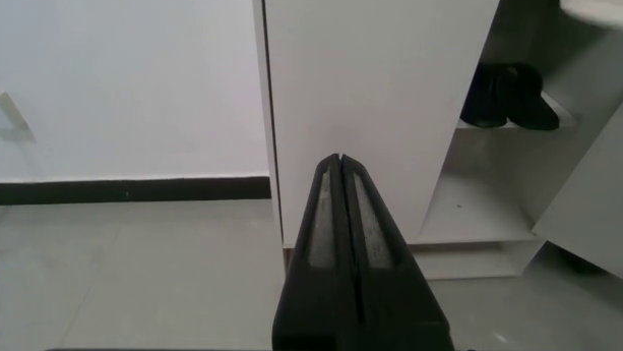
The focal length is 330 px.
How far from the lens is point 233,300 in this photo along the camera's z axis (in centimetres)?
73.2

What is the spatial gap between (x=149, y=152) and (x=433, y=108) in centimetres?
68.6

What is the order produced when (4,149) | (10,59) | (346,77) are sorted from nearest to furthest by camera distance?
(346,77) → (10,59) → (4,149)

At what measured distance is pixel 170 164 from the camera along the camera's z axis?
863mm

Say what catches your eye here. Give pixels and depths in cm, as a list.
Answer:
- bottom shelf (477, 213): 72.0 cm

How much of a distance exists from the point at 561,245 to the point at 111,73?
3.198 ft

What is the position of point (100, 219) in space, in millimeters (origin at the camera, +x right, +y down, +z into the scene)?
(-565, 117, 891)

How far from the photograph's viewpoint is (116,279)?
769 millimetres

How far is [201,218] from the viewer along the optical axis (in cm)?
89.3

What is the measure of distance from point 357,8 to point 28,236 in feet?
3.206

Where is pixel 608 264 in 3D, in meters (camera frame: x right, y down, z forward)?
(0.541, 0.161, 0.601)

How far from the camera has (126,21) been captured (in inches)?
25.49

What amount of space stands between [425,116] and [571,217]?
38.2cm

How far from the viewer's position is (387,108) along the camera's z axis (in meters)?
0.453

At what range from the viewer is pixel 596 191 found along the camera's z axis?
0.558 m

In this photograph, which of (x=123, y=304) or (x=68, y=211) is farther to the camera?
(x=68, y=211)

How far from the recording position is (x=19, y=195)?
35.47 inches

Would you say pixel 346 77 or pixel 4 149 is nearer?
pixel 346 77
